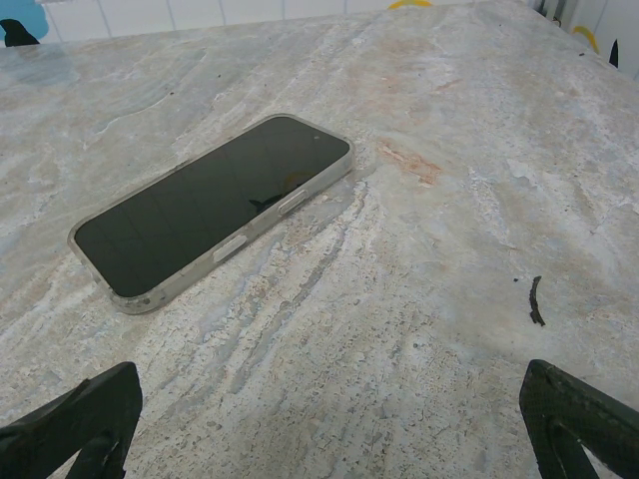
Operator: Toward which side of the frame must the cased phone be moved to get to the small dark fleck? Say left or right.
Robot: right
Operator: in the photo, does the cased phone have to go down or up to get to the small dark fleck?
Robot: down
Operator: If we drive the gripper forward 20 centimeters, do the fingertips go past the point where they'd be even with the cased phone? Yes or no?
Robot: yes
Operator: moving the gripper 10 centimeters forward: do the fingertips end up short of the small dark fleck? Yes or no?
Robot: no
